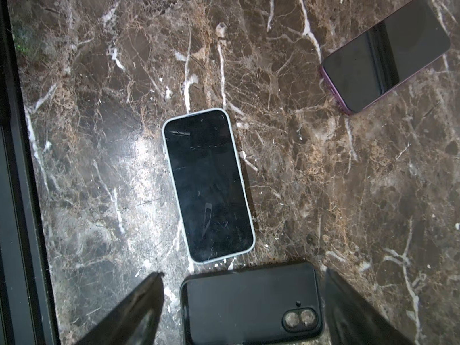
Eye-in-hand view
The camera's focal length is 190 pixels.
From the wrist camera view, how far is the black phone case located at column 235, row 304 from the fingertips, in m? 0.144
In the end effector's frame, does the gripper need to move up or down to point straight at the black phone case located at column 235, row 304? down
